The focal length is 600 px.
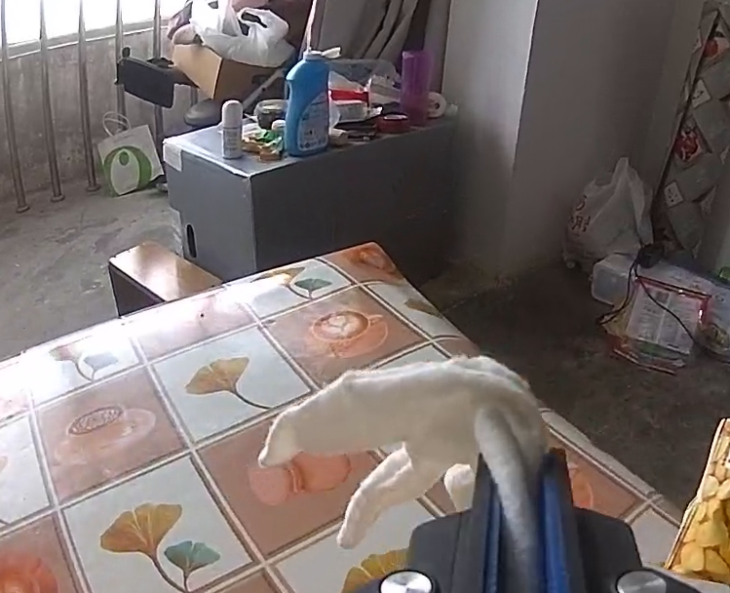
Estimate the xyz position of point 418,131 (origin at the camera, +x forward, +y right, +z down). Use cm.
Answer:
(125.4, 10.5, -35.4)

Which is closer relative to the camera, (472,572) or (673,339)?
(472,572)

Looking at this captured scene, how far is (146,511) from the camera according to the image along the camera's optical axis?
319mm

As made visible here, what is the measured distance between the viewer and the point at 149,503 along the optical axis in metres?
0.324

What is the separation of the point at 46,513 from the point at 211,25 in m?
1.410

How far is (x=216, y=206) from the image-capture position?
1114 millimetres

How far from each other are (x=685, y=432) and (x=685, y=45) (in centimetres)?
110.6

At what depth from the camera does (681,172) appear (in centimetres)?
140.5

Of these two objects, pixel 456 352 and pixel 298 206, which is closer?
pixel 456 352

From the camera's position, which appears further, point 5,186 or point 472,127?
point 5,186

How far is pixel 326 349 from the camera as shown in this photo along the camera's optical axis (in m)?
0.449

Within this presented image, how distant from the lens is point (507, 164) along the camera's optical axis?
4.439 ft

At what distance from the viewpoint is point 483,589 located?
79 millimetres

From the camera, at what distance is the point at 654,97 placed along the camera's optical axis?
1.514 meters

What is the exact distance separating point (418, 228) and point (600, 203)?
1.567ft

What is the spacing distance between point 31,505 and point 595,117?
1.472m

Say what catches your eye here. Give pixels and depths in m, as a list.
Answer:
- white cotton glove (414, 424): 0.125 m
- tiled-pattern worktop (24, 502): 0.319 m

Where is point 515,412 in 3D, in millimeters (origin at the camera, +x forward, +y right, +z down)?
(114, 29, 23)
